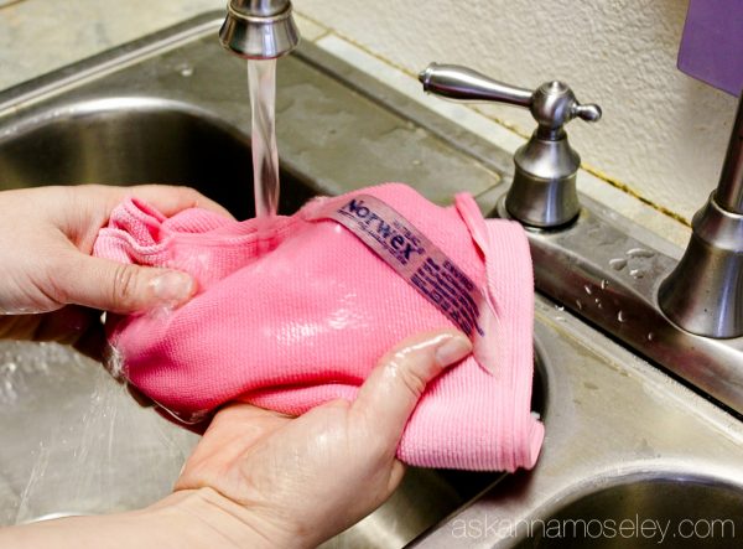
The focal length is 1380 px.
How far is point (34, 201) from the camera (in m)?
0.686
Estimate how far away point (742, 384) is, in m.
0.626
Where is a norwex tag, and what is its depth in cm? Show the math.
Location: (411, 258)
Opposite edges: (330, 201), (484, 332)
Apparent size = √((484 − 330)² + (332 − 201)²) = 202 px
Physical size ≈ 9.1 cm
Depth = focal length × physical size / apparent size = 1380 × 9.1 / 202 = 62.2 cm
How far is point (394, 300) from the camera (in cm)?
60.7
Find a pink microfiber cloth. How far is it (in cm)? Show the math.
Location: (339, 314)
Opposite edges: (94, 250), (529, 343)
Apparent size = √((529 − 94)² + (343 − 250)²) = 445 px
Physical size ≈ 19.9 cm
Depth = focal length × physical size / apparent size = 1380 × 19.9 / 445 = 61.7 cm
